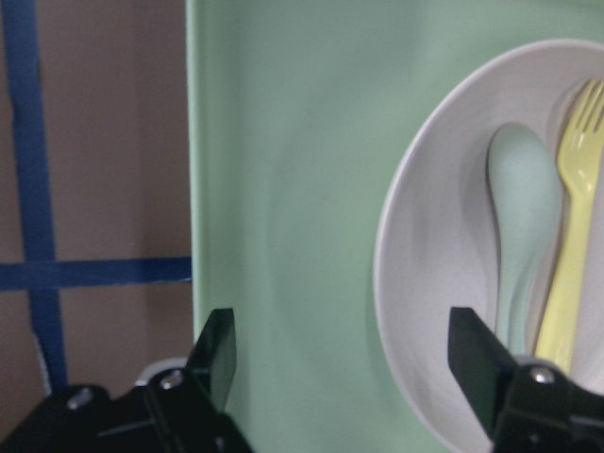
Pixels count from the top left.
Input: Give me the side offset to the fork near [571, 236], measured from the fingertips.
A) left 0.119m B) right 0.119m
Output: B)
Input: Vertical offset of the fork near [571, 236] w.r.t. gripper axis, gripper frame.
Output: up 0.019m
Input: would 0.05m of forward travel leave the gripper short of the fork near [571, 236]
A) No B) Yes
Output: B)
